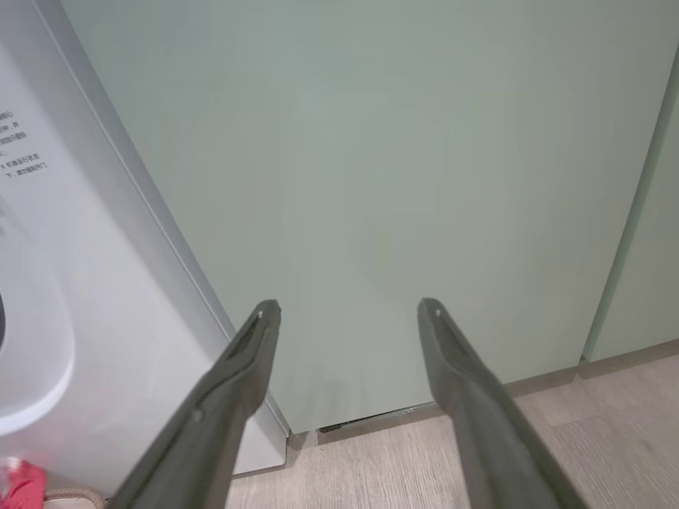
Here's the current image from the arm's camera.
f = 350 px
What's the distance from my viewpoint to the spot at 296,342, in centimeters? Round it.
38 centimeters.
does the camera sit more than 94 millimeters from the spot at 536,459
Nope.
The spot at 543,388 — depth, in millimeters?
558 millimeters.
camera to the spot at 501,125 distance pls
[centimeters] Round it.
28 centimeters.
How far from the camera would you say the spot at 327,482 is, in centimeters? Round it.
51 centimeters.
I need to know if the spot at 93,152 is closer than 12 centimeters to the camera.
Nope.
